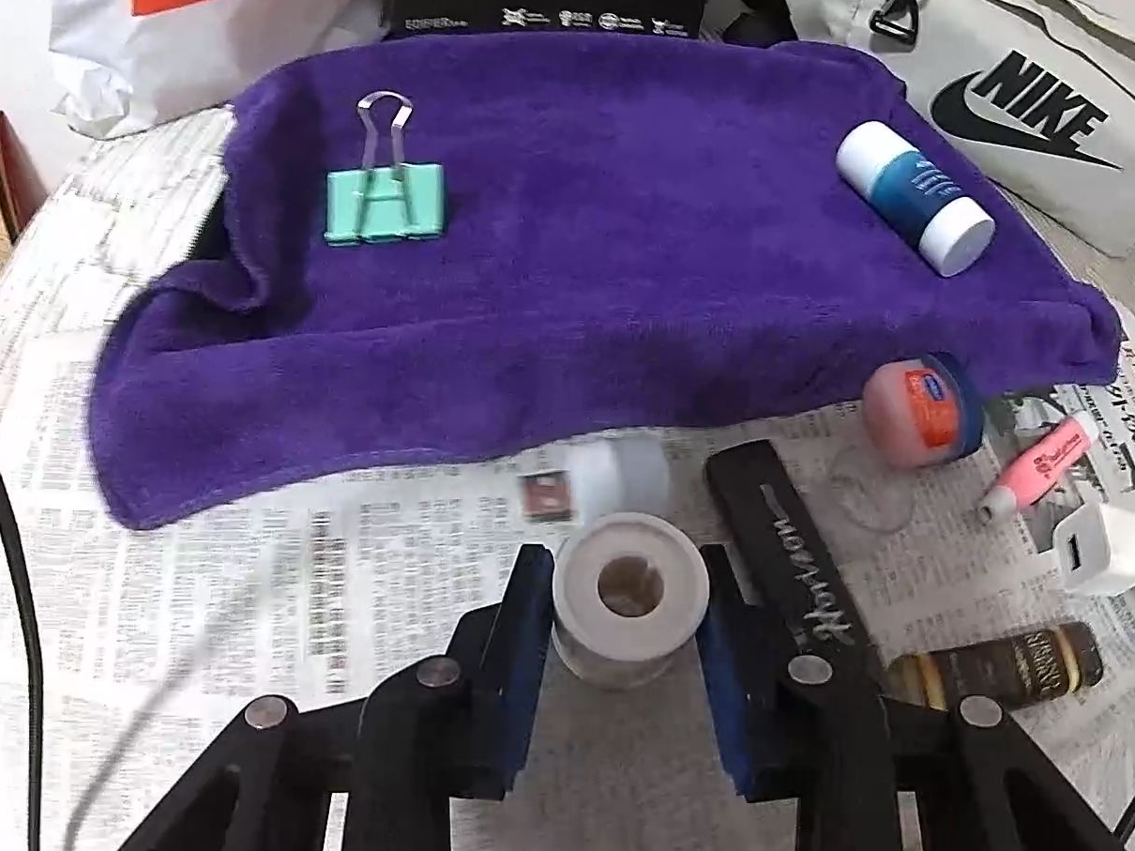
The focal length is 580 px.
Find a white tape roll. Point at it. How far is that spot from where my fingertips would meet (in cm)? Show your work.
Where the fingertips would meet: at (619, 565), depth ≈ 13.1 cm
White tape roll: at (631, 578), depth ≈ 10.5 cm
Ahead = object depth - fingertip depth = 10.5 - 13.1 = -2.6 cm
Right of the fingertips ≈ 0.2 cm
Down from the fingertips ≈ -0.4 cm
Total distance = √(ahead² + right² + down²) = √((-2.6)² + 0.2² + (-0.4)²) = 2.6 cm
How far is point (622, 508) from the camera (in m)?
0.13
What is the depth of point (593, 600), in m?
0.10
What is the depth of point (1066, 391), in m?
0.20
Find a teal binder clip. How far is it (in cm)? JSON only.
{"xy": [392, 202], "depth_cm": 18.3}
